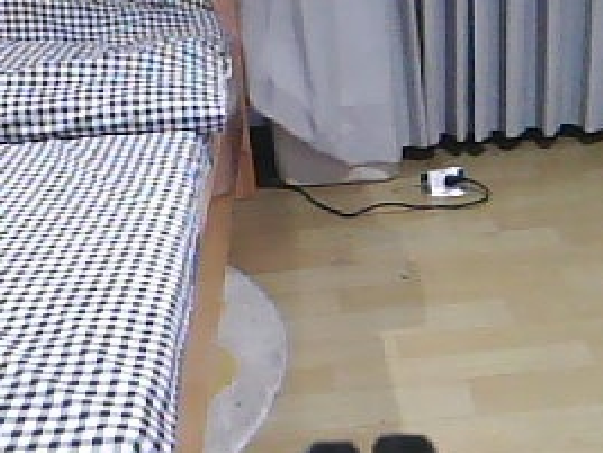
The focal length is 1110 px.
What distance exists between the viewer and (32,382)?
3.603 feet

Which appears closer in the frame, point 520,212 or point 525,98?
point 520,212

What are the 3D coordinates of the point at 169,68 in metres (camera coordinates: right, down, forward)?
(-0.232, -0.280, 1.998)

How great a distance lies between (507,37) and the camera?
3041 millimetres

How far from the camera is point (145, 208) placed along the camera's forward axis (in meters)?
1.543

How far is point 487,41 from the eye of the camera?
3.021 m

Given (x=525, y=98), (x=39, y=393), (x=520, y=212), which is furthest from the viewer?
(x=525, y=98)

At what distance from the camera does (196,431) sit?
133.4 cm

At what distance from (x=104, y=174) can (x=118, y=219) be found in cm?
20.7

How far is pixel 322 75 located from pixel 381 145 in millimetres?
248

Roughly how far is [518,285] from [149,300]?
1.238m

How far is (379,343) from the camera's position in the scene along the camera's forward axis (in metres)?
2.135

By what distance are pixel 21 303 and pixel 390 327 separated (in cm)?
104.2

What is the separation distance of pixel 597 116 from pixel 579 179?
326mm

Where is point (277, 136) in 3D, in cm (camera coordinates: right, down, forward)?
(-6.0, -23.8, 294.4)

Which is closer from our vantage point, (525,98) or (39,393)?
(39,393)

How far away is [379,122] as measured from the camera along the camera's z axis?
9.603 feet

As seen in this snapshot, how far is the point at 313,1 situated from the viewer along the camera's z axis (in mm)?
2808

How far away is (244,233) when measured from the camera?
2729 millimetres

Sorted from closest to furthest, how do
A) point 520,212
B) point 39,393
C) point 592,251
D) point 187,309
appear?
point 39,393 → point 187,309 → point 592,251 → point 520,212

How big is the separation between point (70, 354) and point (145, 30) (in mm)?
1465

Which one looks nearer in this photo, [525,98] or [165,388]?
[165,388]

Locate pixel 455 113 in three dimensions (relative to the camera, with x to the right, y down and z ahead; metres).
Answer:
(0.434, -0.317, 3.113)
